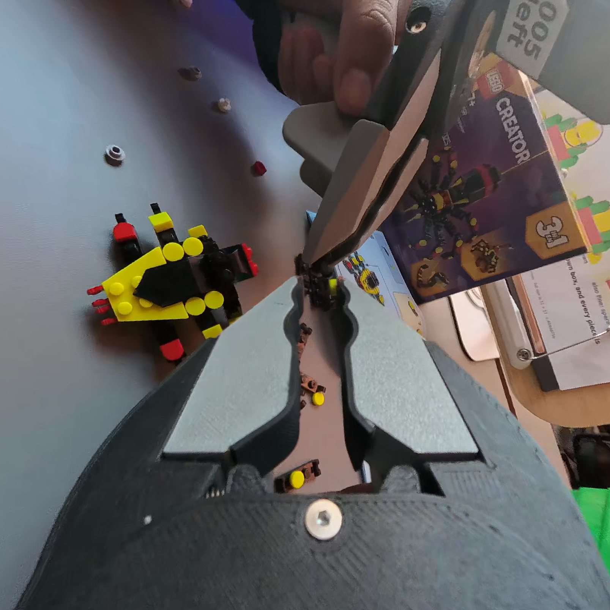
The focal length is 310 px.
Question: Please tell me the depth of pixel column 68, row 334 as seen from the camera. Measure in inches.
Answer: 4.9in

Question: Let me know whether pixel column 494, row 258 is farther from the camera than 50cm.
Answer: No

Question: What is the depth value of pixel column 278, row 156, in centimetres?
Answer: 23.4cm

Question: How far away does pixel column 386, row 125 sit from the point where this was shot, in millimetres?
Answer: 123mm

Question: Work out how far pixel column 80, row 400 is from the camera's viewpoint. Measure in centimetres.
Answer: 12.0cm

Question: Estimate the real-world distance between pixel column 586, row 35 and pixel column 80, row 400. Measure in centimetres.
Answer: 26.0cm

